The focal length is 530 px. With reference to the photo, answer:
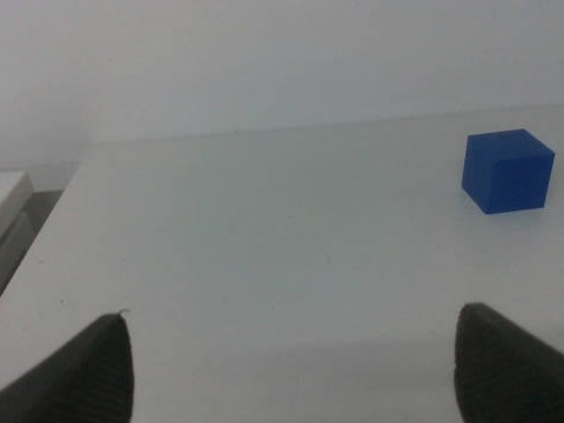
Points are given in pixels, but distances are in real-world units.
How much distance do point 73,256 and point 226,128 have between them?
0.805 ft

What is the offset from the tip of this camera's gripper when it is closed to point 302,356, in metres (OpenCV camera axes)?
(0.010, 0.057, 0.204)

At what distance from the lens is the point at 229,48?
0.559 meters

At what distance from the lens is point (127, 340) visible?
0.118 meters

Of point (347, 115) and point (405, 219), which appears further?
point (347, 115)

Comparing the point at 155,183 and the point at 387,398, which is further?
the point at 155,183

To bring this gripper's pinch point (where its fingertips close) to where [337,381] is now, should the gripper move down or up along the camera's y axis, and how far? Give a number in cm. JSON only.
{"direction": "down", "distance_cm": 6.6}

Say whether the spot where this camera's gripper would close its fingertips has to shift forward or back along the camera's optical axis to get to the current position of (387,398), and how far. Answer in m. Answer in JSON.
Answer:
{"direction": "forward", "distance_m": 0.175}

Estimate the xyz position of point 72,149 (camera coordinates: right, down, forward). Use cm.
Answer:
(-24.2, -7.1, 61.2)

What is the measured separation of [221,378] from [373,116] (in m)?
0.389

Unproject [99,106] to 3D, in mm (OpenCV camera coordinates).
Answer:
(-201, -116, 586)

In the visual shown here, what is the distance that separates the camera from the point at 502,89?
0.605 meters

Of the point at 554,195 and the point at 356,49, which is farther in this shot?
the point at 356,49

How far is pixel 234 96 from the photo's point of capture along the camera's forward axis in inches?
23.14

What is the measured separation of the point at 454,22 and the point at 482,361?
52.9 centimetres

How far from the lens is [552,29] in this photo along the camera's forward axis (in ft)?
1.877

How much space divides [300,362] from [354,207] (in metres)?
0.178

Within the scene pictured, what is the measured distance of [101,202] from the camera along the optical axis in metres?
0.497

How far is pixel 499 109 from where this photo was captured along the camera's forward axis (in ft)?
2.018

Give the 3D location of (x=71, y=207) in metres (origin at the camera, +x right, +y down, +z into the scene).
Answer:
(-0.196, -0.004, 0.495)

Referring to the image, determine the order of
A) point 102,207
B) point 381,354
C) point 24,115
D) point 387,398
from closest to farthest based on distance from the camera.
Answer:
1. point 387,398
2. point 381,354
3. point 102,207
4. point 24,115

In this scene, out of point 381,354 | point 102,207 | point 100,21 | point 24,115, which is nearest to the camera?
point 381,354

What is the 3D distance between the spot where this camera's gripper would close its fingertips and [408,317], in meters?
0.242

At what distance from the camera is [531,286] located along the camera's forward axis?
14.29 inches

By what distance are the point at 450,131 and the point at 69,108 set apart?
41.7 cm

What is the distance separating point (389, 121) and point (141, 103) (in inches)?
10.98

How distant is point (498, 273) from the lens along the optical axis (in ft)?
1.236
